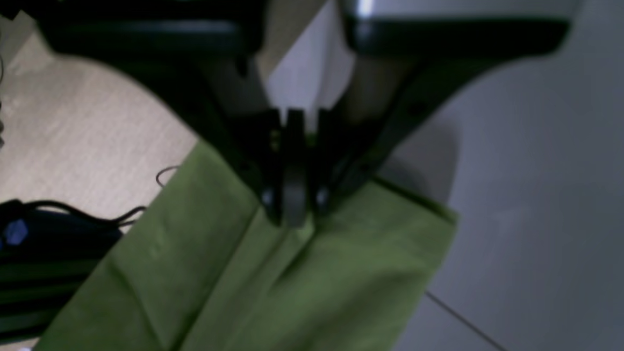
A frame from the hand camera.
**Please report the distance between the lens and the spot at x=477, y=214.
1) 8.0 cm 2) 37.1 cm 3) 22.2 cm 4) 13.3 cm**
4)

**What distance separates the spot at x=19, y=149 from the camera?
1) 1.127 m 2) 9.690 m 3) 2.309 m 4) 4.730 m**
1)

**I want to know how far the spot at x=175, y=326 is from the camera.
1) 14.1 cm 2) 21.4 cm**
1)

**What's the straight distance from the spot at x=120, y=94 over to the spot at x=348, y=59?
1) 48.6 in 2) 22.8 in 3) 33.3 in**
1)

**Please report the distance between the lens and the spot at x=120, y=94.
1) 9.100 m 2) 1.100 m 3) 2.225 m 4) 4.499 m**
2)

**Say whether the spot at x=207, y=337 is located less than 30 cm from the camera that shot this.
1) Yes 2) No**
1)

